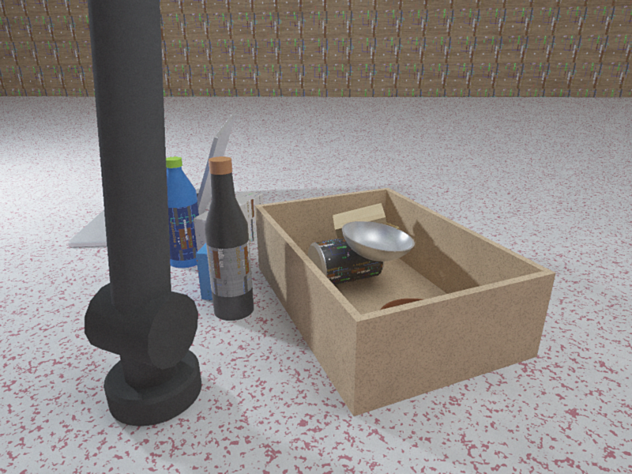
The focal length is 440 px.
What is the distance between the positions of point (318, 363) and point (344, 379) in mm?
77

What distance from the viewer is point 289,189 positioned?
4.091ft

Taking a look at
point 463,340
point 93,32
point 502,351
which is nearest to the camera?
point 93,32

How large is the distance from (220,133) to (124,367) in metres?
0.520

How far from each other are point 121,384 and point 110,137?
26.0 centimetres

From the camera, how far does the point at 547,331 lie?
61.5cm

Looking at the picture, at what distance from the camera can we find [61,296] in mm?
713

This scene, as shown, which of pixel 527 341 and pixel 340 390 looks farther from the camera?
pixel 527 341

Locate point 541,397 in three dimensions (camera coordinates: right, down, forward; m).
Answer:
(0.253, 0.181, 0.498)

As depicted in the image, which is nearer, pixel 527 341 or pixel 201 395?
pixel 201 395

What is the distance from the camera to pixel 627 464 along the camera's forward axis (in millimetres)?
418

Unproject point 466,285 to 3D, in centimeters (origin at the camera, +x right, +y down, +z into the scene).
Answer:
(22.3, 7.2, 65.7)

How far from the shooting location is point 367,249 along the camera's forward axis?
0.634 meters

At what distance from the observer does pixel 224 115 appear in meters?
2.687

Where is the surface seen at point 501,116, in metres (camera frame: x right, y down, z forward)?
(1.069, -0.696, 2.559)

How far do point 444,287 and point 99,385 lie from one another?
506 mm

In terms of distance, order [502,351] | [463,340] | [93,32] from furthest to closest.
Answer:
[502,351] → [463,340] → [93,32]

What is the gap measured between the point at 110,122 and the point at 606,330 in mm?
666

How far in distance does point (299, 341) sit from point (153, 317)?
22.8cm

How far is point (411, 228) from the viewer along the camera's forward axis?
2.535ft

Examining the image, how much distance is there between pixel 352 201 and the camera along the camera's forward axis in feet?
2.665

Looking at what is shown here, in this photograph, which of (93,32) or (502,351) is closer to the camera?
(93,32)

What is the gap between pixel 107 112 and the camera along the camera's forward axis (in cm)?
38.7
